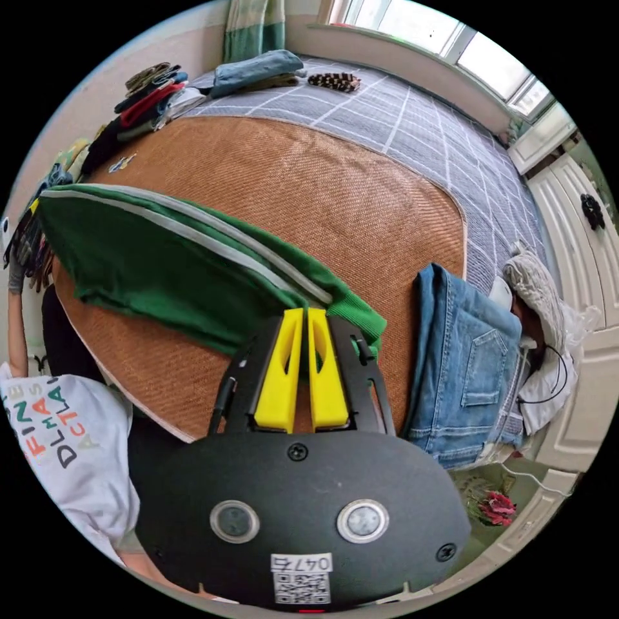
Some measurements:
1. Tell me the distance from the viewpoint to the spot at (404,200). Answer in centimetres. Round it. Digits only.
33
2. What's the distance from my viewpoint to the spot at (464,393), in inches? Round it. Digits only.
10
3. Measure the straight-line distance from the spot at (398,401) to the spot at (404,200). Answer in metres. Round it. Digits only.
0.42
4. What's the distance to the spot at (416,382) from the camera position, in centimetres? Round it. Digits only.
27
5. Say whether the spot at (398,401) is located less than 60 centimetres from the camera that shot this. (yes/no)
yes
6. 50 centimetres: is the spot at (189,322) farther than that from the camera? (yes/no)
no
